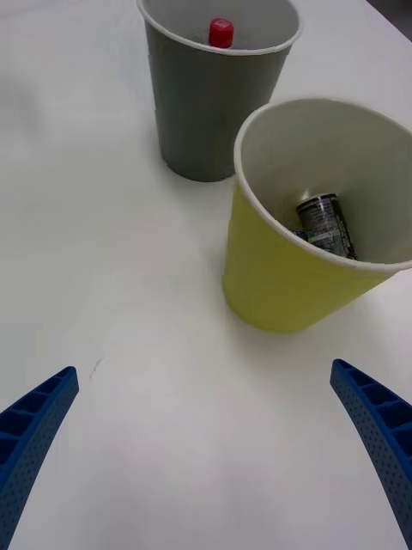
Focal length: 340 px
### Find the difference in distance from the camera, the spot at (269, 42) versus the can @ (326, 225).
2.8 in

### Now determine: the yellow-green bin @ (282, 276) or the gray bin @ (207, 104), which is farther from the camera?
The gray bin

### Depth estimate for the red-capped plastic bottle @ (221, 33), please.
16.7 in

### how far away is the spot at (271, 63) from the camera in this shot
16.0 in

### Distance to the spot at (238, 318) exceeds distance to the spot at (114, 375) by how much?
2.4 in

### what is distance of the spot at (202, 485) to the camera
14.1 in

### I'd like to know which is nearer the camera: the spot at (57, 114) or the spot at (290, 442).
The spot at (290, 442)

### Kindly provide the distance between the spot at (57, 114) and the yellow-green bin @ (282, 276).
20.7 in

